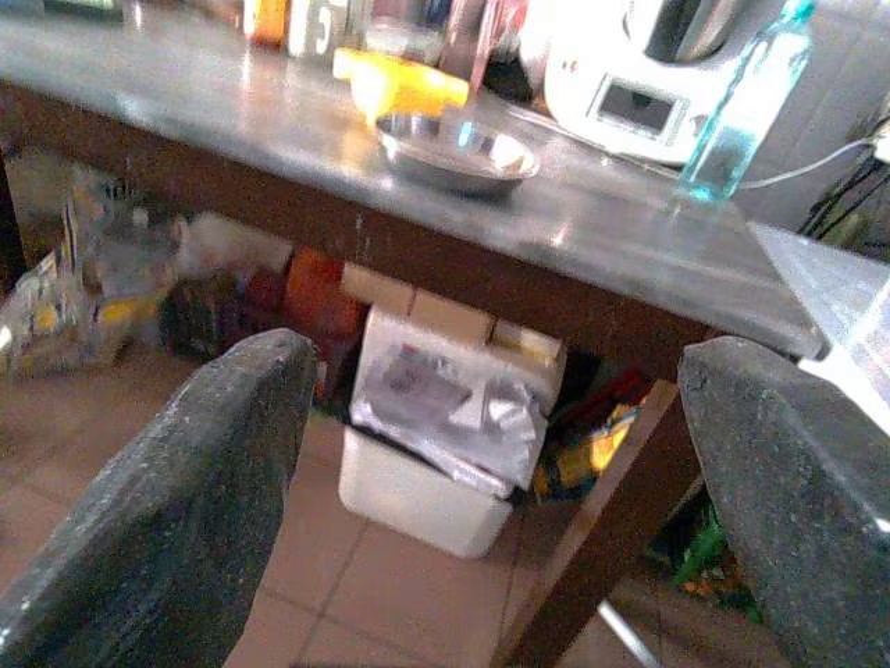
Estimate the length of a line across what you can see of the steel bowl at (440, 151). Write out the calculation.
True size ≈ 14.4 cm
Edges: (379, 141), (537, 168)
Size in pixels = √((537 - 379)² + (168 - 141)²) = 160 px
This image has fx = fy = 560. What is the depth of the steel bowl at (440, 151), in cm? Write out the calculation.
Depth = focal length · true size / size in pixels = 560 · 14.4 / 160 = 50.4 cm
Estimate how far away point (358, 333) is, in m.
1.157
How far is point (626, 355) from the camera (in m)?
0.507
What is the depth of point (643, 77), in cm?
77.8
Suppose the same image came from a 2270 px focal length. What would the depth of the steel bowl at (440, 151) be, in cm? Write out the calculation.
Depth = focal length · true size / size in pixels = 2270 · 14.4 / 160 = 204.3 cm
